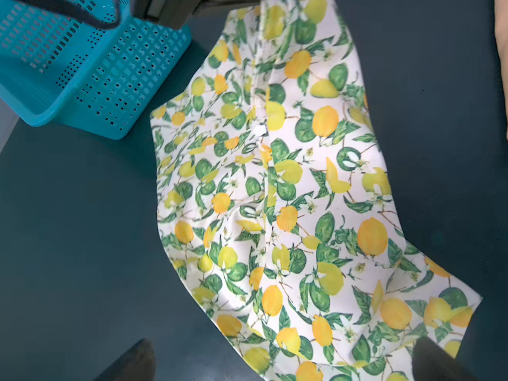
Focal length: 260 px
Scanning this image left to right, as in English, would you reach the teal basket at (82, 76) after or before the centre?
Before.
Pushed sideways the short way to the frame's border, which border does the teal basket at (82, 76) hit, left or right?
Left.
